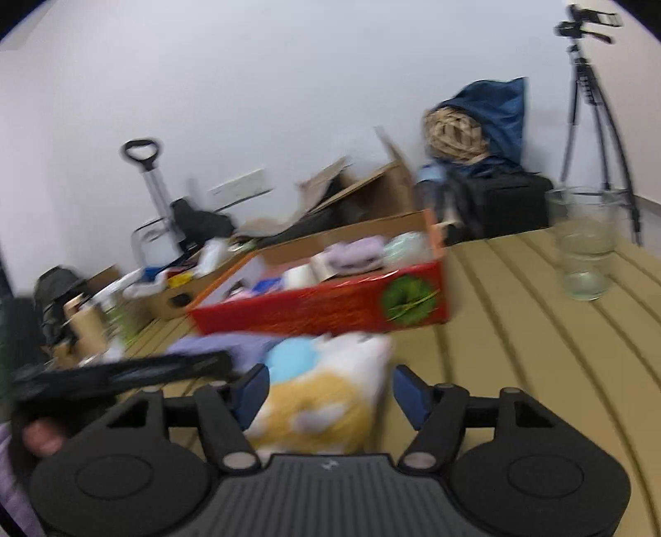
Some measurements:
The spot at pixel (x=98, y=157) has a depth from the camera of 106.2 centimetres.
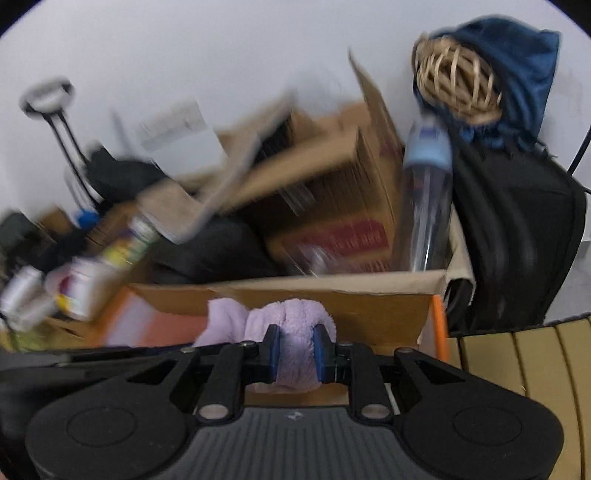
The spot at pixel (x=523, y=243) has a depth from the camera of 17.6 centimetres.
